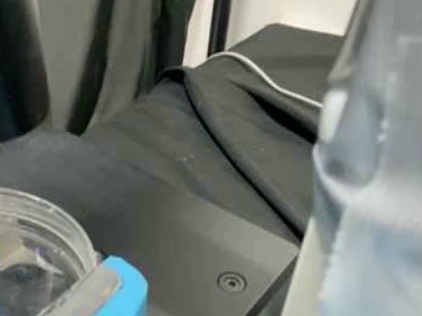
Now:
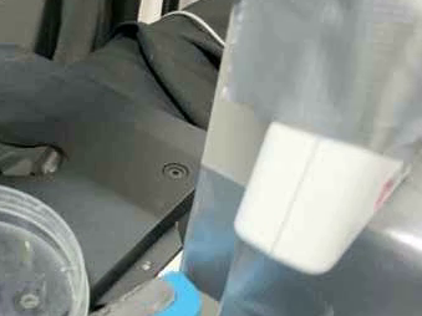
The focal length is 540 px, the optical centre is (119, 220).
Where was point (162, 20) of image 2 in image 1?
[208, 62]
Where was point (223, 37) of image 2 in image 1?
[274, 80]
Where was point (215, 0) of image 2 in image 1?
[267, 37]
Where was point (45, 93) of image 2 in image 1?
[90, 186]
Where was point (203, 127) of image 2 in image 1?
[255, 180]
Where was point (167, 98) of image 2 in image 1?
[216, 148]
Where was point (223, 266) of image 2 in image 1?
out of view
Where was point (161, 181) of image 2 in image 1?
[216, 294]
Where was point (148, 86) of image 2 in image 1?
[196, 135]
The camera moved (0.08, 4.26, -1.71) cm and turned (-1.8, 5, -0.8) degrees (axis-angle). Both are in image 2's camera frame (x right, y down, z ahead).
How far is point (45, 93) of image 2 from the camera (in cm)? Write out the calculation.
In image 1: (90, 186)
Lens distortion: small
With the camera's turn undone = (90, 186) rotated by (1.8, -5, 0.8) degrees = (43, 168)
Disparity in y = 168 − 93 = 75 px
Pixels from centre = 168 − 220 = -52 px
Depth = (focal length × move down − pixels from centre × move ahead) ÷ disparity = (540 × 4.26 − (-52) × (-1.71)) ÷ 75 = (2300.4 − 88.92) ÷ 75 = 2211.48 ÷ 75 = 29.5 cm
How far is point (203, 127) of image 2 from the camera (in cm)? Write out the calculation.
In image 1: (255, 180)
Lens distortion: small
With the camera's turn undone = (255, 180) rotated by (1.8, -5, 0.8) degrees = (207, 165)
Disparity in y = 165 − 127 = 38 px
Pixels from centre = 165 − 220 = -55 px
Depth = (focal length × move down − pixels from centre × move ahead) ÷ disparity = (540 × 4.26 − (-55) × (-1.71)) ÷ 38 = (2300.4 − 94.05) ÷ 38 = 2206.35 ÷ 38 = 58.1 cm
